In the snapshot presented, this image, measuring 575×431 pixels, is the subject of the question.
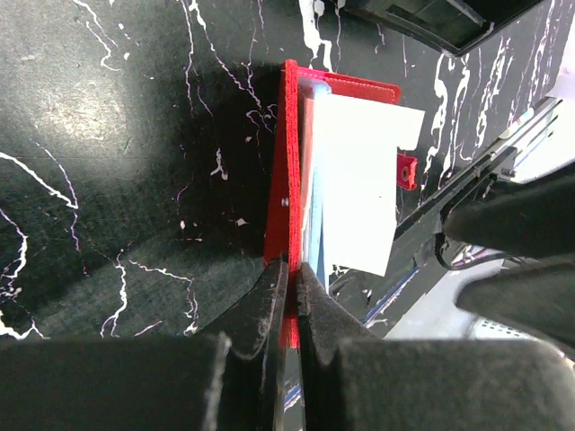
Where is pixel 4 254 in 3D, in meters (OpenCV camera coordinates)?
(-0.093, 0.013, 0.128)

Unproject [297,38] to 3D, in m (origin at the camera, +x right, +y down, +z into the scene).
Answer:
(0.005, -0.085, 0.186)

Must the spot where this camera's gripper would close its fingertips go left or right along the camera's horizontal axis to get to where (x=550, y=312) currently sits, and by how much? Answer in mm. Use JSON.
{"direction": "right", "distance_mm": 86}

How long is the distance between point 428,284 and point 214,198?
13.74 inches

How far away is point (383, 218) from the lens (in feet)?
0.616

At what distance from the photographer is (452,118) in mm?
347

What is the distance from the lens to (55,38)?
11.9cm

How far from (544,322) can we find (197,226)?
0.144 m

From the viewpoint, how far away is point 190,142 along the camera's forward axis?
0.164 m

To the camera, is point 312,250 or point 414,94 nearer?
point 312,250

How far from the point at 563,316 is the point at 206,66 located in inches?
6.27

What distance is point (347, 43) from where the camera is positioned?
21.3cm

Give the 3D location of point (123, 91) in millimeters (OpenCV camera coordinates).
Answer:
(-58, -44, 138)

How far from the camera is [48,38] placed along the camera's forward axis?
4.63 inches

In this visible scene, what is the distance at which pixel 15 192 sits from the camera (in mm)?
125

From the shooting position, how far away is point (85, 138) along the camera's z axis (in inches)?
5.30

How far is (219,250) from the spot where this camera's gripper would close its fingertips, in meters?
0.060

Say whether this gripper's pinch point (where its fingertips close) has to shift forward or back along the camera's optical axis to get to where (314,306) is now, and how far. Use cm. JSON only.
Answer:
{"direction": "back", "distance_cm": 5.4}

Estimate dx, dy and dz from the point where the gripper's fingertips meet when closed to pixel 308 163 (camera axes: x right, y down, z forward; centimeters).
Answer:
(0.6, -3.7, -1.5)

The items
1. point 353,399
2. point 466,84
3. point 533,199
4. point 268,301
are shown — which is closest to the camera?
point 353,399

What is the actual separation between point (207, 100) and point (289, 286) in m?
0.087

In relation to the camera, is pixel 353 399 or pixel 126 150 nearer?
pixel 353 399

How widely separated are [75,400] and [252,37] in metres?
0.166

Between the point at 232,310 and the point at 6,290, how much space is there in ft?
0.296

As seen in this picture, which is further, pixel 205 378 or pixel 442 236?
pixel 442 236

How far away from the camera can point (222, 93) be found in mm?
167

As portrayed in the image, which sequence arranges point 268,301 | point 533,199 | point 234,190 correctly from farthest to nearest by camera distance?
point 234,190 > point 533,199 > point 268,301
